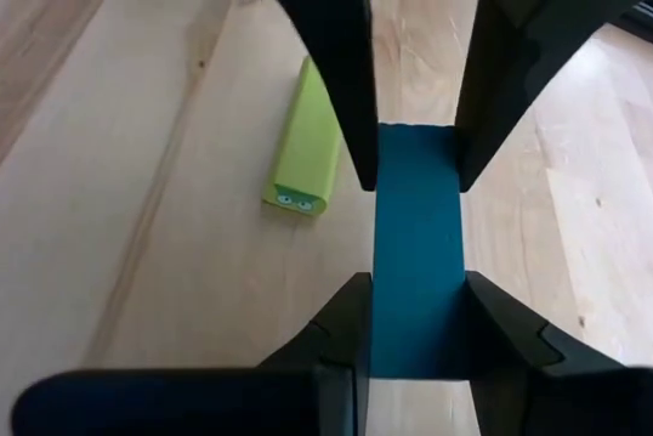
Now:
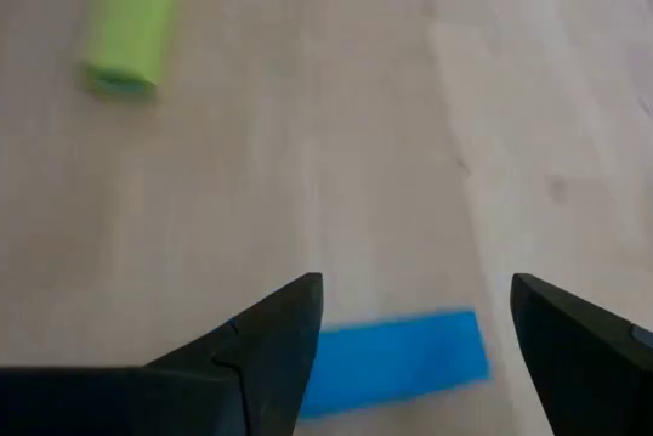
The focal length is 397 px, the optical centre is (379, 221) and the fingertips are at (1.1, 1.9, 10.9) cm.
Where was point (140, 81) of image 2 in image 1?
[315, 200]
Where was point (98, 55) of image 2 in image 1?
[279, 177]
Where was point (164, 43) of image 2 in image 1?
[336, 168]
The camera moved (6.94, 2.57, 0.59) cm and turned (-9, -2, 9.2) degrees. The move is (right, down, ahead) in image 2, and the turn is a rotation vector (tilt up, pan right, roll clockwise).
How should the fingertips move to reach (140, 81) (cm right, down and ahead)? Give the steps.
In image 1: (315, 200)
Lens distortion: small
With the camera's turn undone = (315, 200) rotated by (9, 2, -9.2) degrees = (320, 147)
Parallax in x = 320 − 140 = 180 px
Pixels from centre = 320 − 379 = -59 px
Depth = (focal length × move right − pixels from centre × move ahead) ÷ parallax = (397 × 6.94 − (-59) × 0.59) ÷ 180 = (2755.18 − (-34.81)) ÷ 180 = 2789.99 ÷ 180 = 15.5 cm
Right of the camera ≈ -9.5 cm
Down from the camera ≈ -5.5 cm
From the fingertips = (right, down, depth) − fingertips = (-9.5, -5.5, 15.5) − (1.1, 1.9, 10.9) = (-10.6, -7.4, 4.6) cm
Would the fingertips close on that exact spot? no
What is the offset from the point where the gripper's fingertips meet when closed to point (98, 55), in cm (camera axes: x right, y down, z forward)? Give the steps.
In image 1: (279, 177)
Lens distortion: small
With the camera's turn undone = (279, 177) rotated by (9, 2, -9.2) degrees = (280, 129)
Parallax in x = 280 − 98 = 182 px
Pixels from centre = 280 − 379 = -99 px
Depth = (focal length × move right − pixels from centre × move ahead) ÷ parallax = (397 × 6.94 − (-99) × 0.59) ÷ 182 = (2755.18 − (-58.41)) ÷ 182 = 2813.59 ÷ 182 = 15.5 cm
Right of the camera ≈ -11.1 cm
Down from the camera ≈ -6.6 cm
From the fingertips = (right, down, depth) − fingertips = (-11.1, -6.6, 15.5) − (1.1, 1.9, 10.9) = (-12.2, -8.5, 4.6) cm
Would the fingertips close on that exact spot? no
